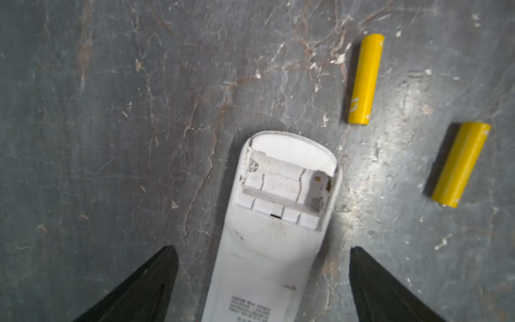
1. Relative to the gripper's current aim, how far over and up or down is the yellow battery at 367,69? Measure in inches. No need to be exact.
To face the yellow battery at 367,69 head-on, the hand should translate 2 inches right and 3 inches up.
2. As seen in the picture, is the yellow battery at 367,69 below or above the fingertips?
The yellow battery at 367,69 appears above the fingertips in the picture.
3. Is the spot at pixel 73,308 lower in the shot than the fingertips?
Yes.
